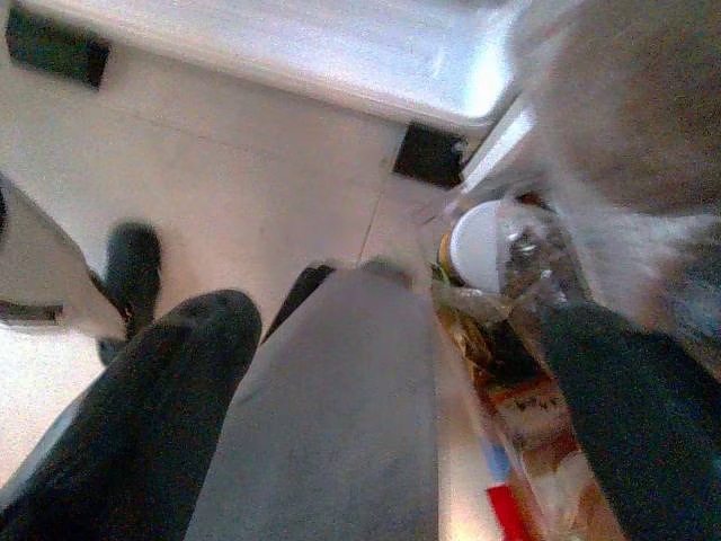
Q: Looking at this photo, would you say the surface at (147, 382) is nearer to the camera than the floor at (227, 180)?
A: yes
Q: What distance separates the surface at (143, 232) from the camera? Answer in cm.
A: The distance between the lens and the surface at (143, 232) is 58.6 centimeters.
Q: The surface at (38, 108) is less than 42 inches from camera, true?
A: yes
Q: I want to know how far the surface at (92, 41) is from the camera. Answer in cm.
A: The surface at (92, 41) sits 56.2 centimeters from the camera.
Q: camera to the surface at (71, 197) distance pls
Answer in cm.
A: The surface at (71, 197) is at a depth of 58.9 centimeters.
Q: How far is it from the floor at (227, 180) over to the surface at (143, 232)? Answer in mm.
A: The distance from the floor at (227, 180) to the surface at (143, 232) is 127 millimeters.
